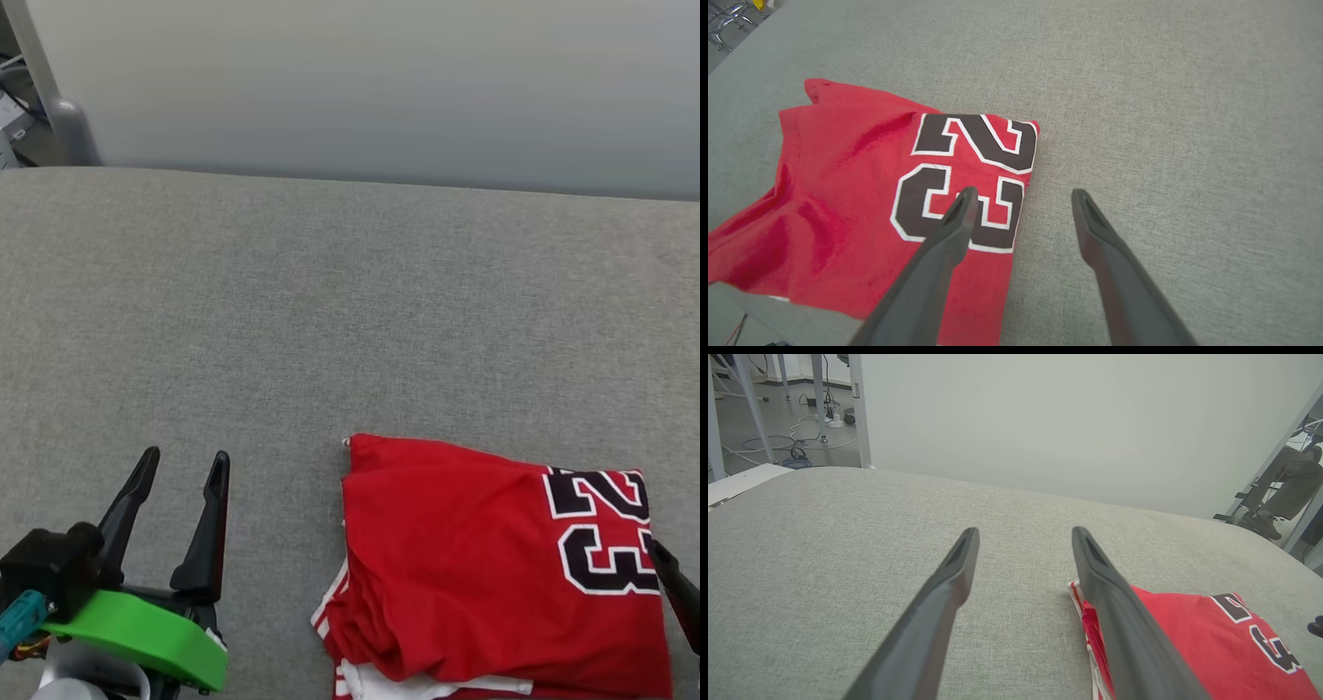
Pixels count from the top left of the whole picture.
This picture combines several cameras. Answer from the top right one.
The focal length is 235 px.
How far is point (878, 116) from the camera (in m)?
0.17
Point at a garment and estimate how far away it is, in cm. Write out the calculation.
Position in the image: (852, 192)
Opposite edges: (848, 315), (891, 93)
Span in the image = √((891 − 848)² + (315 − 93)²) = 226 px
Actual span ≈ 15.9 cm
Distance = focal length × actual span / span in the image = 235 × 15.9 / 226 = 16.5 cm
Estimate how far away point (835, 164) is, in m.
0.17
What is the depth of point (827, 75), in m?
0.27
